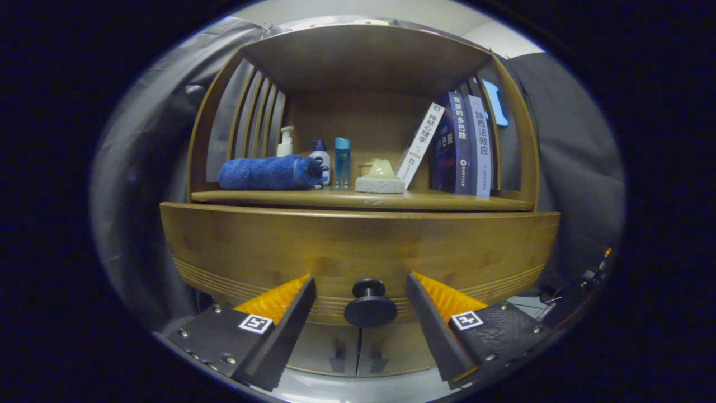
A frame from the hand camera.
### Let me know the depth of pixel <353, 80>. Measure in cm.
I'd estimate 41.0 centimetres.

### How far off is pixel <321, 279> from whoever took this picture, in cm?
I'd say 15.0 centimetres.

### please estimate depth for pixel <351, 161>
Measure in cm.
Depth: 52.4 centimetres.

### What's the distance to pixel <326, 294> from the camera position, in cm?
It's roughly 15.2 centimetres from the lens.

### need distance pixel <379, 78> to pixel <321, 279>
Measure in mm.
approx 565 millimetres

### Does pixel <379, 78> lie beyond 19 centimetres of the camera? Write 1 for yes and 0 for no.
1

